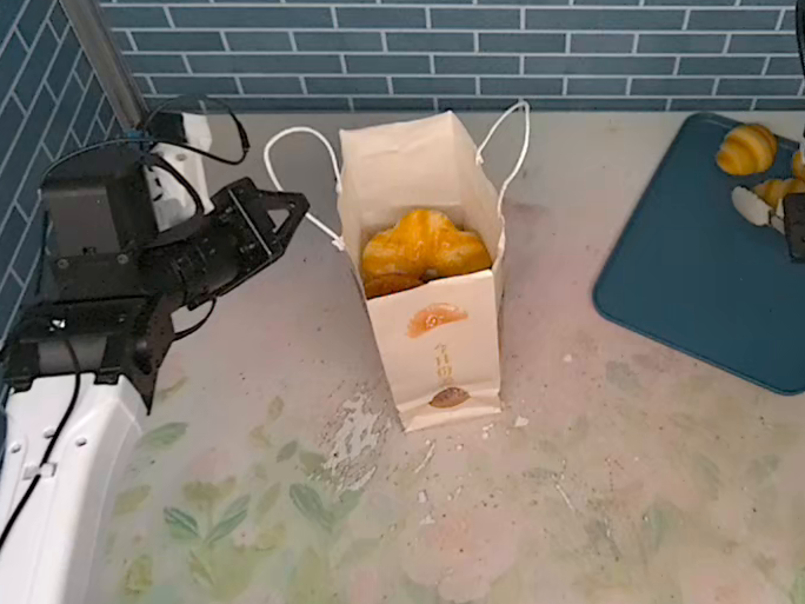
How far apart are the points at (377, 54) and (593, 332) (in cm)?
49.3
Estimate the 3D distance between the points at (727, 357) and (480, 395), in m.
0.289
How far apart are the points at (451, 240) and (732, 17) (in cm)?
51.8
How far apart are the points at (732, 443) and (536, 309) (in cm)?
27.1
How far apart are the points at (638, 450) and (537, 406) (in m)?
0.119
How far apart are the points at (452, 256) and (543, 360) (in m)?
0.187
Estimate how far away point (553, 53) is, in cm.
121.1
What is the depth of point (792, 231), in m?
0.856
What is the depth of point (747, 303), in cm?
103.8
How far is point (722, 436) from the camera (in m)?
0.938
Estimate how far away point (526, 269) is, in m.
1.075
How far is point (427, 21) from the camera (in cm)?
116.7
